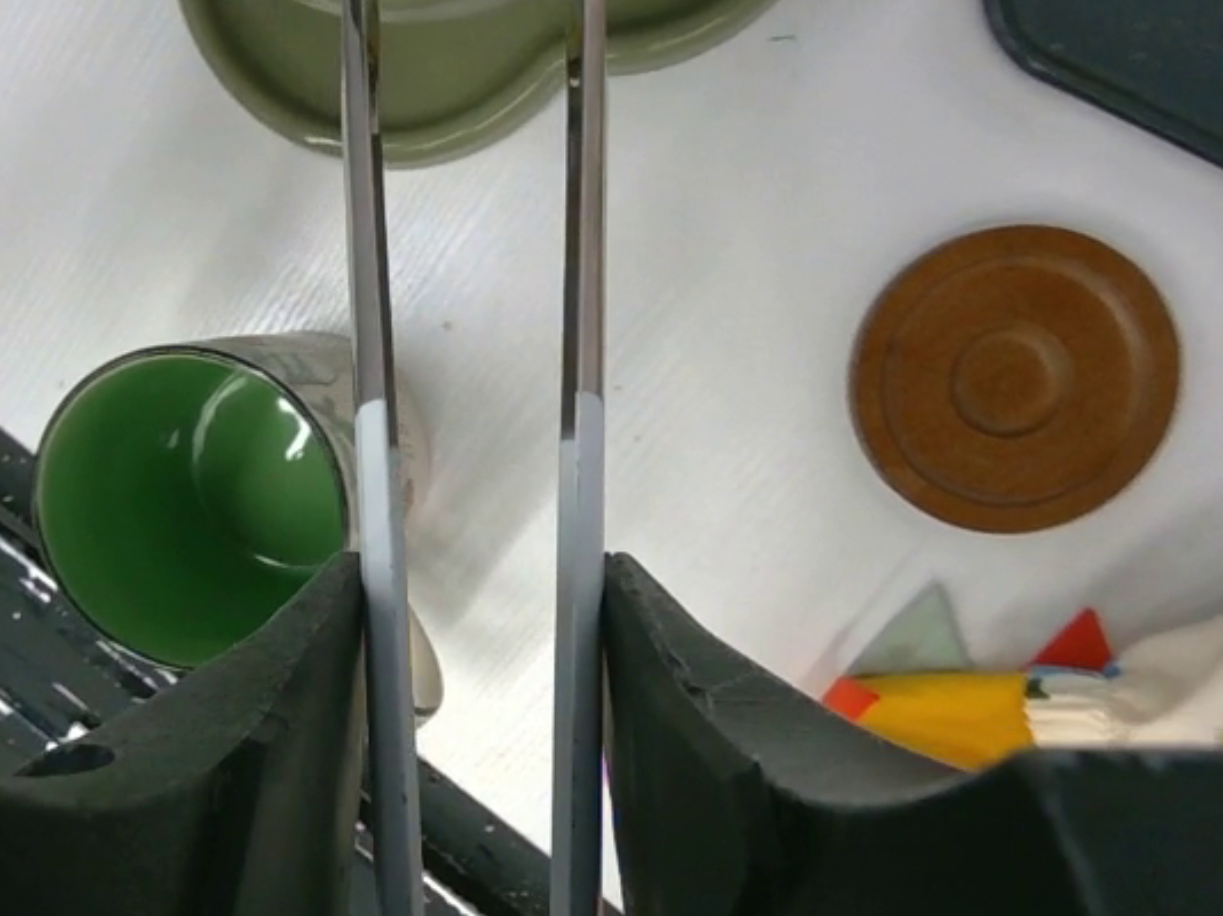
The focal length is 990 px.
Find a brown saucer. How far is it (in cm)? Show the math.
Pixel: (1015, 369)
Opposite edges: (853, 380), (1178, 380)
Size in the image = 1178 − 853 = 325 px
Real size ≈ 10.8 cm
Depth = focal length × real size ÷ size in the image = 990 × 10.8 ÷ 325 = 32.9 cm
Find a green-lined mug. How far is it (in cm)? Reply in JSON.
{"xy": [198, 461], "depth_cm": 39.4}
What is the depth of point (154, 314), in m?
0.404
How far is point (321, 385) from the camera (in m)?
0.304
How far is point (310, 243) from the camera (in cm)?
38.9
